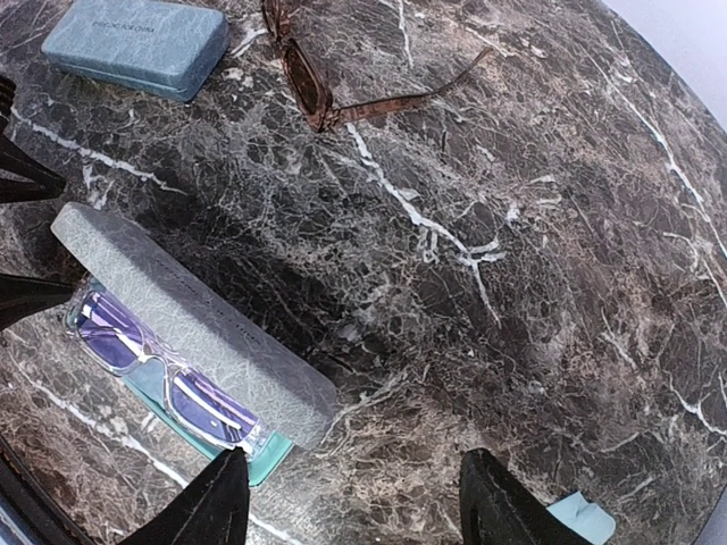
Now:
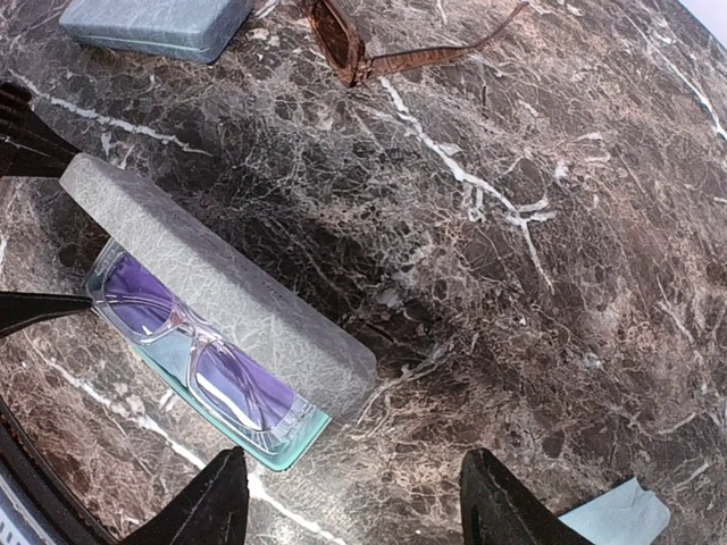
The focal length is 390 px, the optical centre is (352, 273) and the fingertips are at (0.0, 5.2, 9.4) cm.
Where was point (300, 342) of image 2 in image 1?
[270, 384]
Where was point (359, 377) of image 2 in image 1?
[320, 412]
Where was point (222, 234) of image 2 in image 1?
[197, 272]
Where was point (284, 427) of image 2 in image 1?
[255, 446]
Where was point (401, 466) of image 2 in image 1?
[360, 481]
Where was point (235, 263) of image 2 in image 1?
[213, 309]
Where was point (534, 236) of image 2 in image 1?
[484, 276]
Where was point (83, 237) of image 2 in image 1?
[66, 267]
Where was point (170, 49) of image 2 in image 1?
[150, 86]
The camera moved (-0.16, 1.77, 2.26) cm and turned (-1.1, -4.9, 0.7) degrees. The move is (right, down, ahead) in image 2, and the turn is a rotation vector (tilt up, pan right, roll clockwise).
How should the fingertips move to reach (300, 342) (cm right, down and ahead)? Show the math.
Match in image 1: (270, 384)
Lens distortion: too large to triangulate
Depth ≈ 12.3 cm
Right of the camera = (x − centre x) × depth ÷ focal length = (300 − 352) × 12.3 ÷ 390 = -1.6 cm
Down from the camera = (y − centre y) × depth ÷ focal length = (342 − 273) × 12.3 ÷ 390 = 2.2 cm
Offset = (right, down, depth) − fingertips = (-1.6, 2.2, 12.3) − (0.0, 5.2, 9.4) = (-1.6, -3.0, 2.9) cm
Between the fingers? no
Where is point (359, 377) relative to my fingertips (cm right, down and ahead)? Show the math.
Match in image 1: (320, 412)
Lens distortion: too large to triangulate
Depth ≈ 12.3 cm
Right of the camera = (x − centre x) × depth ÷ focal length = (359 − 352) × 12.3 ÷ 390 = 0.2 cm
Down from the camera = (y − centre y) × depth ÷ focal length = (377 − 273) × 12.3 ÷ 390 = 3.3 cm
Offset = (right, down, depth) − fingertips = (0.2, 3.3, 12.3) − (0.0, 5.2, 9.4) = (0.2, -1.9, 2.9) cm
Between the fingers? no
